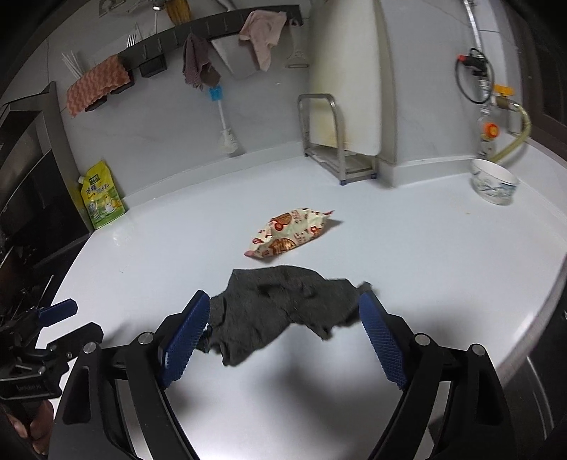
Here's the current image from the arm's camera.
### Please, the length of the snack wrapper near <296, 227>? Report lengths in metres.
0.11 m

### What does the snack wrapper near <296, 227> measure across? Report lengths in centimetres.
4 cm

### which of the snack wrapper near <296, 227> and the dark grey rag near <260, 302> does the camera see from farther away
the snack wrapper

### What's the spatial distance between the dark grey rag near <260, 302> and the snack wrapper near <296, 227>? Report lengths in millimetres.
108 mm

